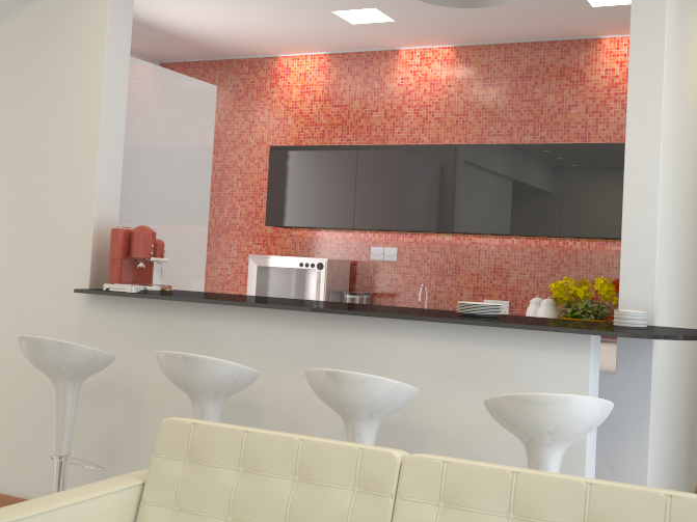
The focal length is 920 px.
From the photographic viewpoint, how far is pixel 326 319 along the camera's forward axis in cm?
412

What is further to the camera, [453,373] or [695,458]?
[695,458]

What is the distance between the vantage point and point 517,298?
272 inches

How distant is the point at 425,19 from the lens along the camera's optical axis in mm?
6505

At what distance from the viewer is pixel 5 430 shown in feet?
16.3

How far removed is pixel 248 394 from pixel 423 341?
0.91 m

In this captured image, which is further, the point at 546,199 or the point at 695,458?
the point at 546,199

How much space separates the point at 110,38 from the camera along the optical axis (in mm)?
4773

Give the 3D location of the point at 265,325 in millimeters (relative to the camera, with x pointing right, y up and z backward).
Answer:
(-382, -295, -4262)

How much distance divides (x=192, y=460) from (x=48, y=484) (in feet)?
8.08

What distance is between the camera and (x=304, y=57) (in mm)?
7807

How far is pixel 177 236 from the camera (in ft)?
18.5

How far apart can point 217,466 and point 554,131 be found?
15.9 ft

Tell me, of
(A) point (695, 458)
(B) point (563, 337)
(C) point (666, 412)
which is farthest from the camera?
(A) point (695, 458)

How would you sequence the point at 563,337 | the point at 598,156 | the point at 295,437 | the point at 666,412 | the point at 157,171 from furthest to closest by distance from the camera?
the point at 598,156, the point at 157,171, the point at 666,412, the point at 563,337, the point at 295,437

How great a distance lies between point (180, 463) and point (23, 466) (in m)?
2.55

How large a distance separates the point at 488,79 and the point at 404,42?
0.74m

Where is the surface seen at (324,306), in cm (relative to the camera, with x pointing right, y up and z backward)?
(-11, -21, -420)

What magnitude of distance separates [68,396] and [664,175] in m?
2.93

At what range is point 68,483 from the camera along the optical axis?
187 inches

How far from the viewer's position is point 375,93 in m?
7.50

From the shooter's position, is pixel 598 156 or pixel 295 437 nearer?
pixel 295 437

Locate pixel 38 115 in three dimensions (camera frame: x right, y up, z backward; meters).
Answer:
(-1.66, 0.78, -4.94)
